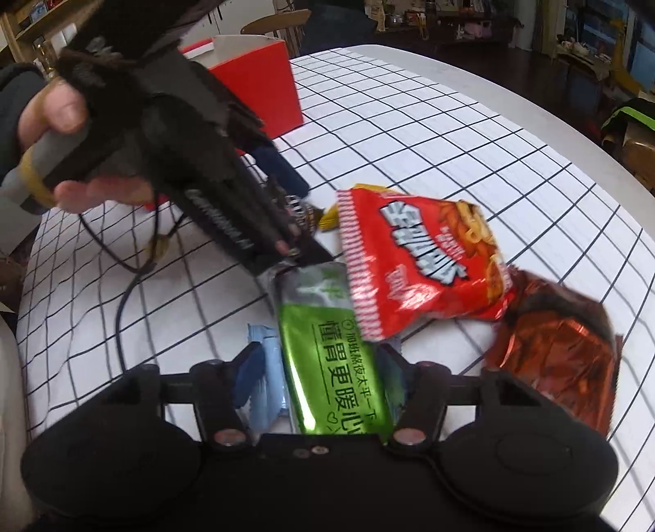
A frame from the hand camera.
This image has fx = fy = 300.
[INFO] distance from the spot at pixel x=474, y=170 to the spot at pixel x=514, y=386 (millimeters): 236
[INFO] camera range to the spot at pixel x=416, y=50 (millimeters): 2141
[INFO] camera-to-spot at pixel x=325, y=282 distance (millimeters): 156
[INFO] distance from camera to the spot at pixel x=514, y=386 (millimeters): 72
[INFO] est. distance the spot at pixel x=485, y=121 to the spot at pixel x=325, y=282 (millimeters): 306
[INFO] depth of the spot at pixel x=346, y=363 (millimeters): 123
